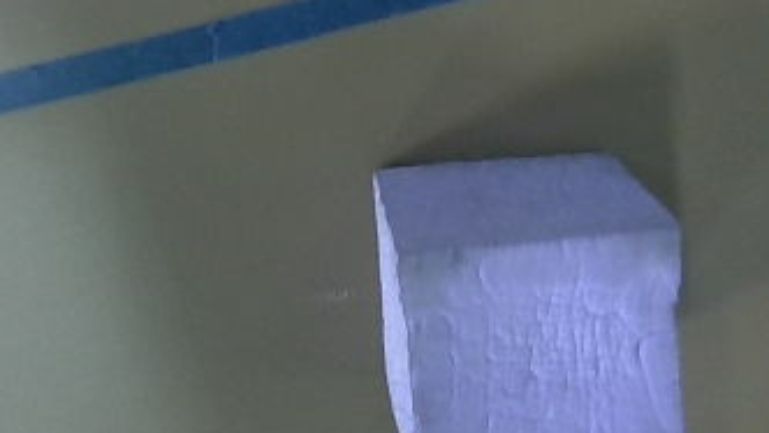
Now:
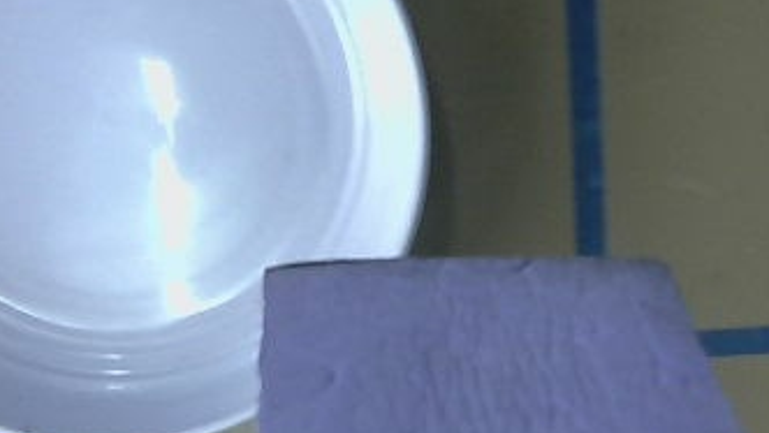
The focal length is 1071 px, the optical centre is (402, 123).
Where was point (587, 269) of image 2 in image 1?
moved
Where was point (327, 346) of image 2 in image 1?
moved
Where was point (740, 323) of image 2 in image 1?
out of view
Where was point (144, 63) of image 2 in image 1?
out of view
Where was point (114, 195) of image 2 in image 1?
out of view
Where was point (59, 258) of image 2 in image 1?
out of view
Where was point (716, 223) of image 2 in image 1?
out of view
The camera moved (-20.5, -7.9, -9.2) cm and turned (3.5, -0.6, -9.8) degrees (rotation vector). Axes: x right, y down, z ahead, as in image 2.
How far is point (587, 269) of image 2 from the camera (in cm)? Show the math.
Match in image 1: it moved, so can't triangulate
Depth ≈ 15.9 cm
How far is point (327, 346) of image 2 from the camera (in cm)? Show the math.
Match in image 1: it moved, so can't triangulate
Depth ≈ 14.2 cm
